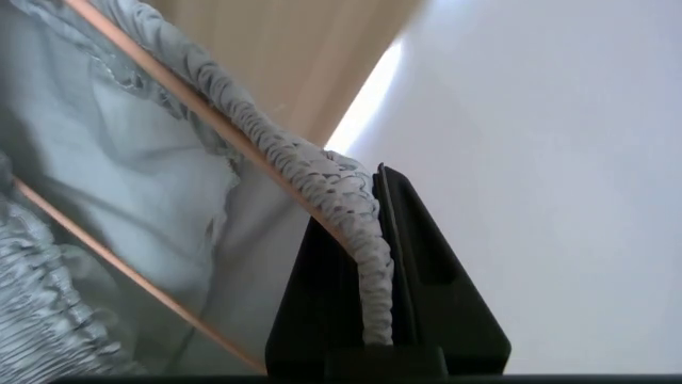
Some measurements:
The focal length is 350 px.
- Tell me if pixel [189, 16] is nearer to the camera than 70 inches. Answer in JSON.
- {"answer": true}
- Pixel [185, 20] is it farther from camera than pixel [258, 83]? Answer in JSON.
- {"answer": false}
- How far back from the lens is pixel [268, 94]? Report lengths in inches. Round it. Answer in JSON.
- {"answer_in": 42}
